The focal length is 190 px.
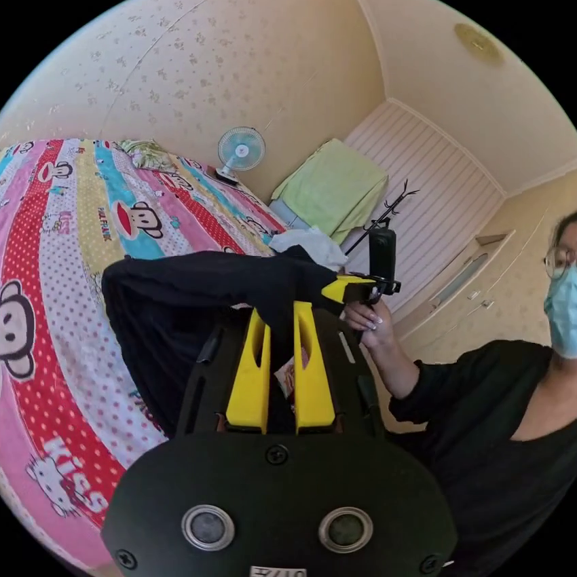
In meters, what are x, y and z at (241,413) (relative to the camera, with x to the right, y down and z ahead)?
(-0.017, 0.044, 0.058)

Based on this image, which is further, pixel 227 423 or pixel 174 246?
pixel 174 246

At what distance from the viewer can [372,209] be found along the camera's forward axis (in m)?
2.055

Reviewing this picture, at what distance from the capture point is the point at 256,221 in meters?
1.052

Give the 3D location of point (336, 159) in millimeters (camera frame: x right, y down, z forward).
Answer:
(559, -1533, 1971)

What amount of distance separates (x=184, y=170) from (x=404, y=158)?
249.8 centimetres

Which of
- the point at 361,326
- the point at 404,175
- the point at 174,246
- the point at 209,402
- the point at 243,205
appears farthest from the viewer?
the point at 404,175

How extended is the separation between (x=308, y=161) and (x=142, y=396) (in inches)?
100.83

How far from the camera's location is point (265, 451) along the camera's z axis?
1.66 inches

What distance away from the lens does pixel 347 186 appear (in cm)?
197.1

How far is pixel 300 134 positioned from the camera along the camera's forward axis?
1711mm

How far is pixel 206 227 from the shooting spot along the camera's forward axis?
2.156 ft

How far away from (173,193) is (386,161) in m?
2.503

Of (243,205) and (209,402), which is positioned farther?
(243,205)

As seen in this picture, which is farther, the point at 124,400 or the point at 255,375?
the point at 124,400

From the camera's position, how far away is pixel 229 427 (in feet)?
0.183

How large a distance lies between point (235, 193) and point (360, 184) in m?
1.460

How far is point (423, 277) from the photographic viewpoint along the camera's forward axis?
208.0 centimetres

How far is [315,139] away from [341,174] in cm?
53.7

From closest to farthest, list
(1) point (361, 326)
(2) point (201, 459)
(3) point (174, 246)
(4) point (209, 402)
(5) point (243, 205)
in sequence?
(2) point (201, 459) → (4) point (209, 402) → (1) point (361, 326) → (3) point (174, 246) → (5) point (243, 205)

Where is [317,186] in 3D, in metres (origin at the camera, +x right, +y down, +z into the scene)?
(0.332, -1.193, 2.068)

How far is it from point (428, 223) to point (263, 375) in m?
2.679

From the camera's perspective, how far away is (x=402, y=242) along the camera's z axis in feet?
6.933
